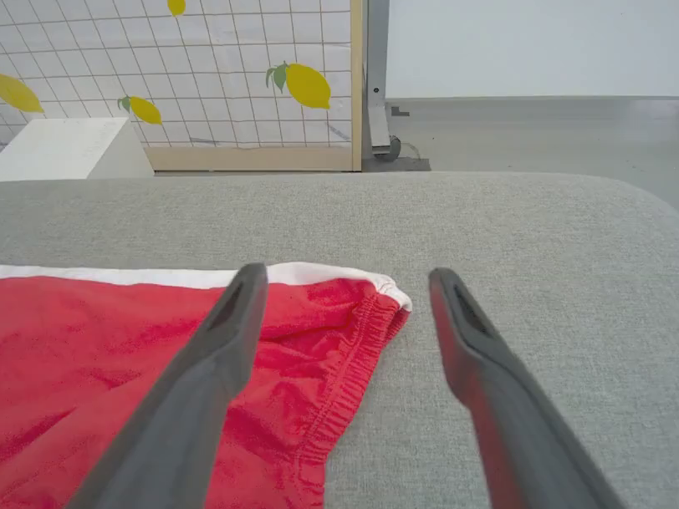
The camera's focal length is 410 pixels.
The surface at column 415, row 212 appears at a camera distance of 30 centimetres.
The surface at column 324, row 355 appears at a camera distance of 22 centimetres.
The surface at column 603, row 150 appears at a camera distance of 84 centimetres.
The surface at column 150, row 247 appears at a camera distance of 28 centimetres.
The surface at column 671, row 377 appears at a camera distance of 22 centimetres.
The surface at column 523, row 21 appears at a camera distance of 75 centimetres.
